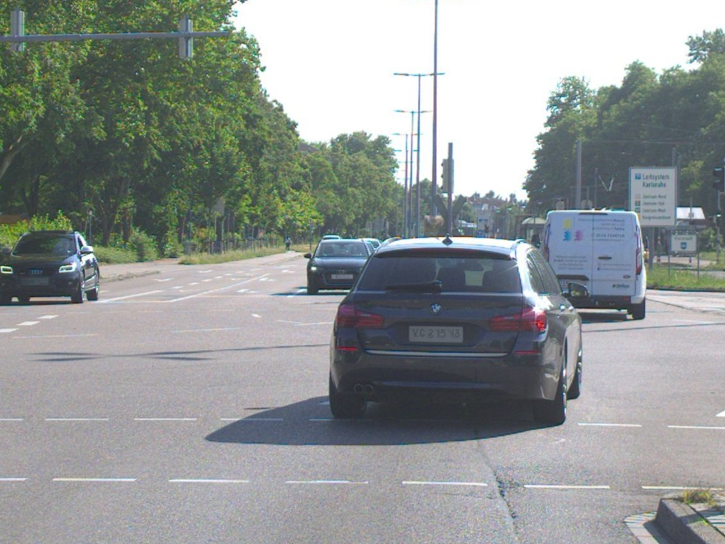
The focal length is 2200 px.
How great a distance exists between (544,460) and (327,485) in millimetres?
2257

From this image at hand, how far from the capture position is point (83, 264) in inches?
1930

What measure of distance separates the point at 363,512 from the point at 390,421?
17.6 ft

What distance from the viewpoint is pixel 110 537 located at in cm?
1080

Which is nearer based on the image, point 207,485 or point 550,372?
point 207,485

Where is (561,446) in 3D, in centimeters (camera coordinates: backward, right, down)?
(-1560, 141, 122)

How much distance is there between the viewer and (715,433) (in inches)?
666

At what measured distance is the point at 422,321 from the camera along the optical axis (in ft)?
53.4

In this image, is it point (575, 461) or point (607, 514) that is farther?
point (575, 461)

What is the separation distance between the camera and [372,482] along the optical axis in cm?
1317

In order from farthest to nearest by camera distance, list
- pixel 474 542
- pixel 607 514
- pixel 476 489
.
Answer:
pixel 476 489, pixel 607 514, pixel 474 542

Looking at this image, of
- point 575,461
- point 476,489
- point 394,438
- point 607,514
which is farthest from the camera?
point 394,438

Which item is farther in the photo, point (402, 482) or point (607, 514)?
point (402, 482)

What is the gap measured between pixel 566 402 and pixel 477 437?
0.81 meters

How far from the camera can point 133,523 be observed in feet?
37.0

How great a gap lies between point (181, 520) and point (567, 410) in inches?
240

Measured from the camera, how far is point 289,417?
1744 centimetres

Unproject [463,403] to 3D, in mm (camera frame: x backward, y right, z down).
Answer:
(-16846, 777, 993)

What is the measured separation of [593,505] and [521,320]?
4075 mm

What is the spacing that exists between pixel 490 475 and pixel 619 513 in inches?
72.8

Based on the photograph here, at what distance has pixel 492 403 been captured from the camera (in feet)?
56.1

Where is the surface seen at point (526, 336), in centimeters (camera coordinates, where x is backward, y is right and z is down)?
(-1618, 120, 47)

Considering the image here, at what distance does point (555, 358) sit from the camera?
16318 millimetres
